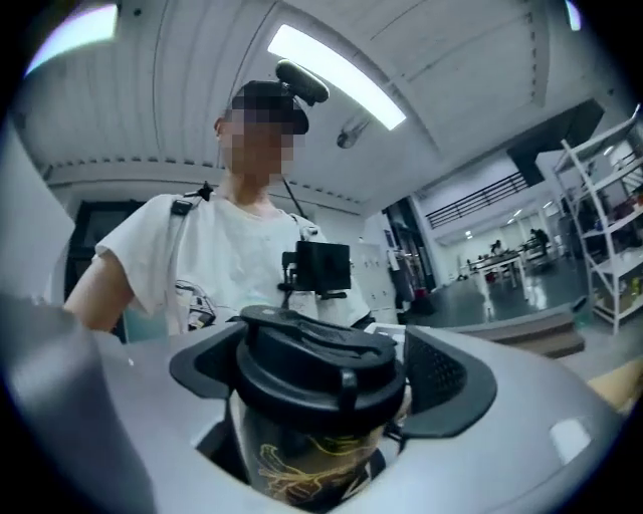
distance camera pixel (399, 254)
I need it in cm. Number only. 297
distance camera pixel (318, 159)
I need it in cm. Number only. 178
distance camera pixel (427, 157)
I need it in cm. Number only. 181
